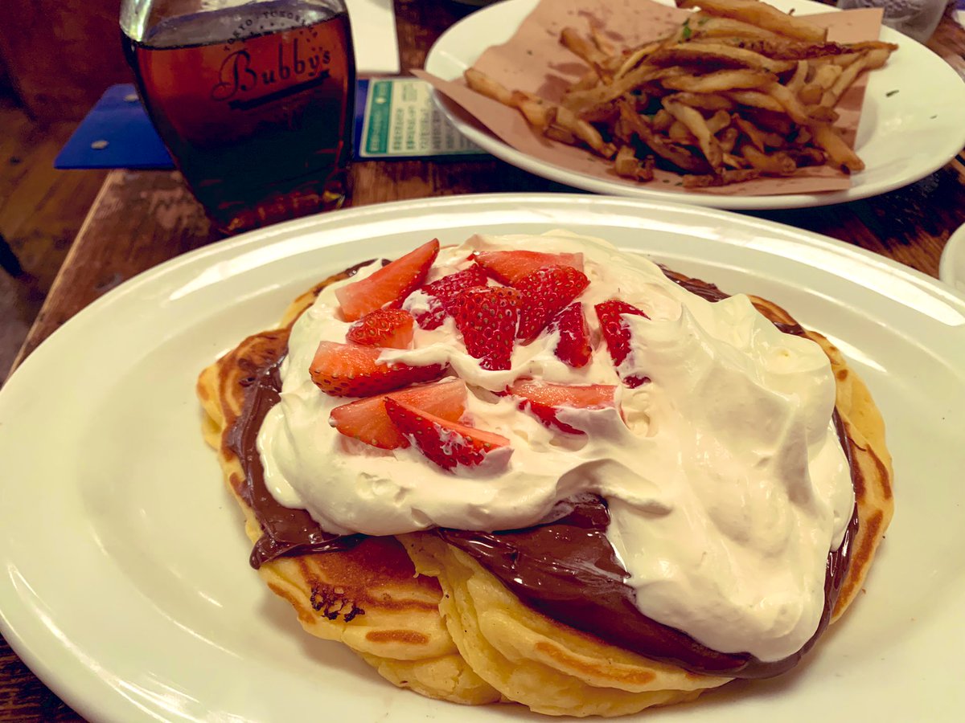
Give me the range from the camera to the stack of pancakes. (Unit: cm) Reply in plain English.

The depth is 25.0 cm.

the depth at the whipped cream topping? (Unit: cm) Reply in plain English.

That's 24.3 cm.

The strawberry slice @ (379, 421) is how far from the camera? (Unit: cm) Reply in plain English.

It's roughly 25.2 cm from the lens.

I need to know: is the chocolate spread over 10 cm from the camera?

yes

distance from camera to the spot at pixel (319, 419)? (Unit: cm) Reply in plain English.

26.3 cm or so.

